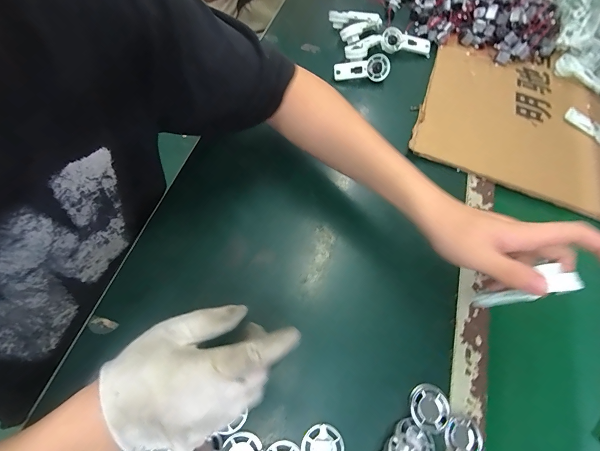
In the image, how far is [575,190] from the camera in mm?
451

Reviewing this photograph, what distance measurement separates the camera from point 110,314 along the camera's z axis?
34.9 cm

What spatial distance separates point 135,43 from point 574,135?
642mm

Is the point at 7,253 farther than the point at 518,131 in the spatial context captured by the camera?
No

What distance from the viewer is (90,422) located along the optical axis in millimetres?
230

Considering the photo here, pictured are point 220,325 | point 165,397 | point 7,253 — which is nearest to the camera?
point 165,397

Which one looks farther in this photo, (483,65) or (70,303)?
(483,65)

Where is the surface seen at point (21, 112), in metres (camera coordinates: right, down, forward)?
(-0.179, -0.073, 0.204)

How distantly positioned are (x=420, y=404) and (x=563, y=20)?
791 millimetres

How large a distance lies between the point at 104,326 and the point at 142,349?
0.459ft

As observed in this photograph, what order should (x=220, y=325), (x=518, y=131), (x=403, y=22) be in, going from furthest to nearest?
1. (x=403, y=22)
2. (x=518, y=131)
3. (x=220, y=325)

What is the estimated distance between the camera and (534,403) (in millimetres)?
390

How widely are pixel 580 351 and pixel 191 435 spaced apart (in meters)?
0.452

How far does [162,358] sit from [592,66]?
2.802 feet

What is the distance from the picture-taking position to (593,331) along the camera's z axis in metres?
0.395

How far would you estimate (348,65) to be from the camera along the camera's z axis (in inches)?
21.24

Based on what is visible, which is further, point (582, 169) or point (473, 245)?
point (582, 169)

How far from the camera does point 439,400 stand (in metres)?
0.323

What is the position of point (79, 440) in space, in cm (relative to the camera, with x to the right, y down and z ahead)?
(-15.9, 15.4, 22.8)

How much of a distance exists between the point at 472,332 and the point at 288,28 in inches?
26.08

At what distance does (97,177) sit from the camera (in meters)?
0.317

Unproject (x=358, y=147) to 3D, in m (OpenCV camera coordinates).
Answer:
(0.066, -0.087, 0.359)

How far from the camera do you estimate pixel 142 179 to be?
37.6 centimetres
